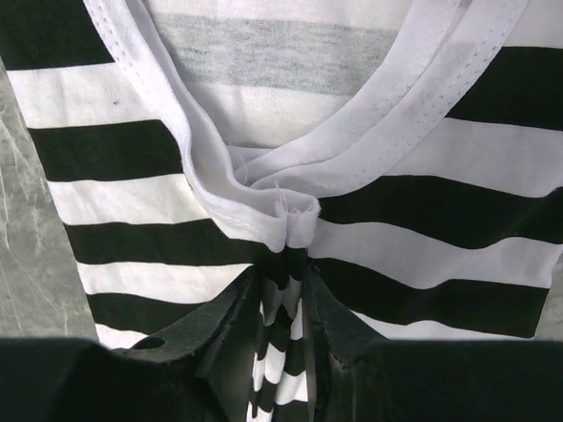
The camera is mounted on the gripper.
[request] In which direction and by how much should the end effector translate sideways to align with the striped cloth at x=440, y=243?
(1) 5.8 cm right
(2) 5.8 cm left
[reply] 1
